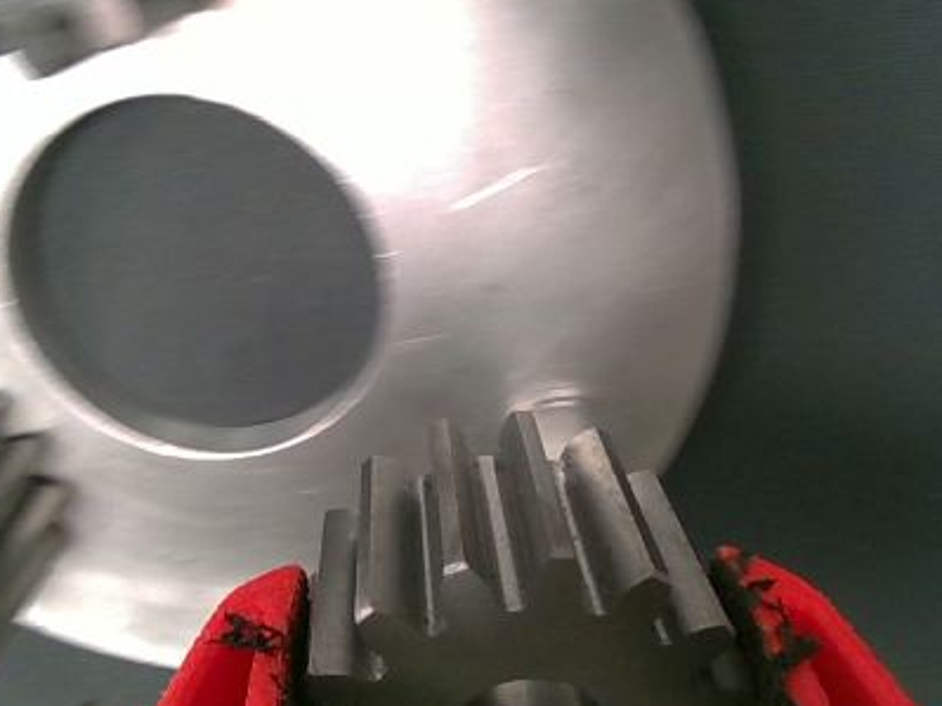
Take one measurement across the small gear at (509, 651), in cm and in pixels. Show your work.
Physical span ≈ 3.8 cm
Edge pixels: (310, 651), (733, 651)
Span in pixels = 733 - 310 = 423 px
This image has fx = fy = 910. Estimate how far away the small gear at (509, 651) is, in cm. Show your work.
Depth = focal length × physical span / span in pixels = 910 × 3.8 / 423 = 8.2 cm
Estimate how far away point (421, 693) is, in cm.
8.1
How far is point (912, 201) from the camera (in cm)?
11.3
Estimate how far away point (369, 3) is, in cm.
10.4
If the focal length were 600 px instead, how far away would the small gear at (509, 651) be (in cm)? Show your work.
Depth = focal length × physical span / span in pixels = 600 × 3.8 / 423 = 5.4 cm
